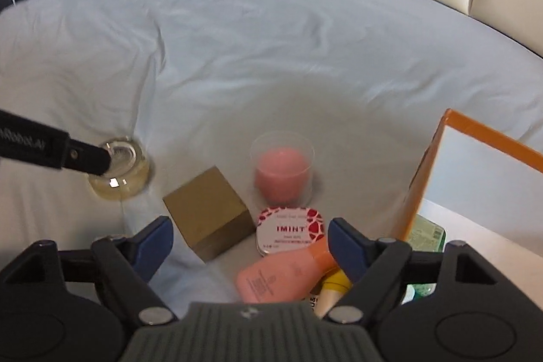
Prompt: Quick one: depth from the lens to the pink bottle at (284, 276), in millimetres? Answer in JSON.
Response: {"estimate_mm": 228}

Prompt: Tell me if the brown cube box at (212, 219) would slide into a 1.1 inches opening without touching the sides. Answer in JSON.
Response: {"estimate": false}

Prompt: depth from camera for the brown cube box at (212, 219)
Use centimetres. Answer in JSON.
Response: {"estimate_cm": 27.0}

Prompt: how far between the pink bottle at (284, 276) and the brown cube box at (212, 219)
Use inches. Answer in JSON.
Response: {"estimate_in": 3.1}

